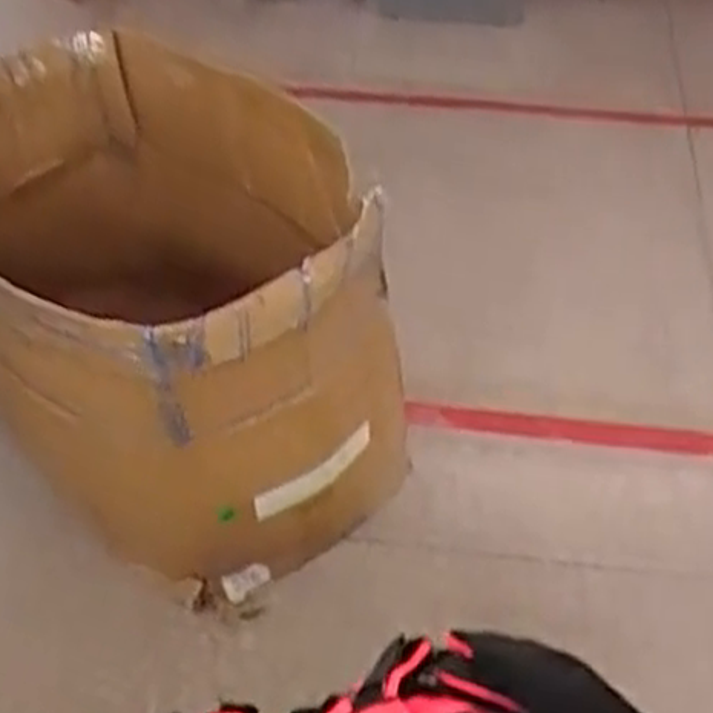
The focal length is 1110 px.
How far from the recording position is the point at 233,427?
1.38m

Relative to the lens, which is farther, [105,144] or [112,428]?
[105,144]

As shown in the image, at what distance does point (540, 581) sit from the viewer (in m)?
1.61

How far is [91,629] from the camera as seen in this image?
154.9 centimetres

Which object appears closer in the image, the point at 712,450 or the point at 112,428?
the point at 112,428

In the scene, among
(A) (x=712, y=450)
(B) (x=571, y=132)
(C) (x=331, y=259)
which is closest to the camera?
(C) (x=331, y=259)

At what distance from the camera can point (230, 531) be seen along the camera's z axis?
1488 millimetres

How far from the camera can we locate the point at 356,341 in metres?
1.53

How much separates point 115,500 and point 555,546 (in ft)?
2.10

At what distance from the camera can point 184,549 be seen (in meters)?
1.52

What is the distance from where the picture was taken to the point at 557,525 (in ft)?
5.46

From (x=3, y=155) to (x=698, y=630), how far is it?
1.23 meters

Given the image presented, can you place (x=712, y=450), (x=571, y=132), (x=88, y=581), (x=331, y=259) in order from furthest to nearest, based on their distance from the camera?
(x=571, y=132) → (x=712, y=450) → (x=88, y=581) → (x=331, y=259)

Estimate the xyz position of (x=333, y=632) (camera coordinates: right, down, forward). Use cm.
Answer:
(-3.1, 37.6, 152.6)

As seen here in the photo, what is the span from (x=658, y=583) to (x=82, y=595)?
821 mm

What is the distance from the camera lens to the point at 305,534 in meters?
1.62

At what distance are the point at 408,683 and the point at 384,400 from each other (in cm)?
70.0

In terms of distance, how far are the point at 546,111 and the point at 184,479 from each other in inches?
56.96

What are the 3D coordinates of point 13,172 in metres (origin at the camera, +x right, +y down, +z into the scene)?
(-0.530, -0.284, 1.711)

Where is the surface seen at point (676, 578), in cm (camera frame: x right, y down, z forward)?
(45.6, 31.6, 159.6)

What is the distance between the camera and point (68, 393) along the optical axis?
140.8cm

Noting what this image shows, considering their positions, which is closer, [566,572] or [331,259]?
[331,259]

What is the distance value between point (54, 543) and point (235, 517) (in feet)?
1.10
